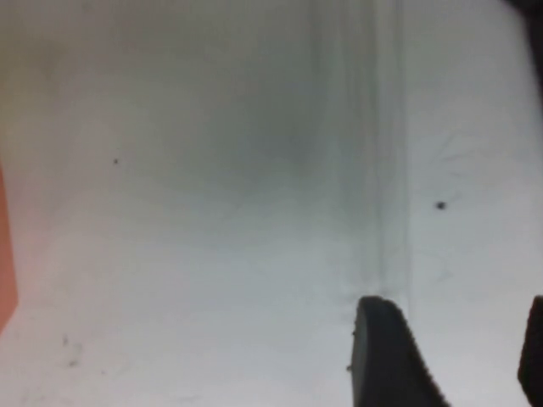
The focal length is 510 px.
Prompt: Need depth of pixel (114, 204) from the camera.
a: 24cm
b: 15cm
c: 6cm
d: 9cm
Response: b

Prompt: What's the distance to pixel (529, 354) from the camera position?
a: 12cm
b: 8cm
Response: a

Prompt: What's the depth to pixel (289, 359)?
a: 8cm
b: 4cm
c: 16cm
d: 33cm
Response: c

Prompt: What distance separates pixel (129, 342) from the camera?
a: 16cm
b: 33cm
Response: a

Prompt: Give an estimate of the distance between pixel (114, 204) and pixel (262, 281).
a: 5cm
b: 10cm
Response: a

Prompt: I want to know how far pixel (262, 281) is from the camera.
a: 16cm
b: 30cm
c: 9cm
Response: a

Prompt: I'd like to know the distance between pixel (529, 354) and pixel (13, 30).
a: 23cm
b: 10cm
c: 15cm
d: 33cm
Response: c

